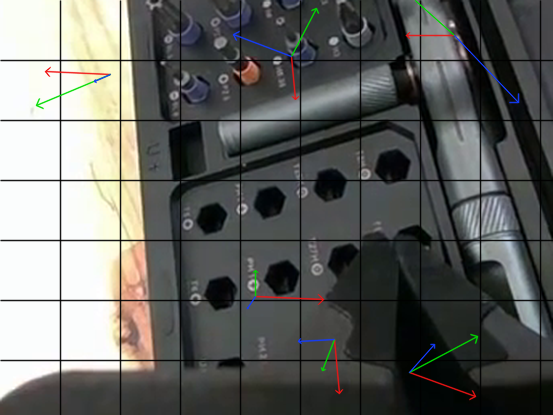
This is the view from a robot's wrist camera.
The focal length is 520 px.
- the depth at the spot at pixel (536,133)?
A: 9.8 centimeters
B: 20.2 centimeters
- A
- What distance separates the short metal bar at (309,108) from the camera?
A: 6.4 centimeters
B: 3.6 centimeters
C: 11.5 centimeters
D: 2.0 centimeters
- C
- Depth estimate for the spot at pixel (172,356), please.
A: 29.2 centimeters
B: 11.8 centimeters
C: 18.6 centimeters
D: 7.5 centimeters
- B
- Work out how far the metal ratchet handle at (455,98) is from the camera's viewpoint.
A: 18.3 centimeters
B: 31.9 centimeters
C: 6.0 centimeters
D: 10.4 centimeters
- D
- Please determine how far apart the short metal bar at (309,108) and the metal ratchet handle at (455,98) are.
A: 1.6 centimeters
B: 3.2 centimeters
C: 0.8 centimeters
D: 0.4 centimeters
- B
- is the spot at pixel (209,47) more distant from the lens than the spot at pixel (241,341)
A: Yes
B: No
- A
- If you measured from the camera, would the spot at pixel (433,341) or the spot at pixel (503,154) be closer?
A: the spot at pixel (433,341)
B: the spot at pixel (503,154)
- A
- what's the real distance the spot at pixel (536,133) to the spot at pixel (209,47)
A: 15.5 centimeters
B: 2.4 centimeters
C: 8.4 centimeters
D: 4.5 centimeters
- C
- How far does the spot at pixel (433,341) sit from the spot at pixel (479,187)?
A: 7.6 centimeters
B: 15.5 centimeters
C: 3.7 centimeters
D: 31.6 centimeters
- C
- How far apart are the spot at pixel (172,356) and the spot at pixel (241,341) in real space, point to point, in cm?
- 1.6 centimeters.
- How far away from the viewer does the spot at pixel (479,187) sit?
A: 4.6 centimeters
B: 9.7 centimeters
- B
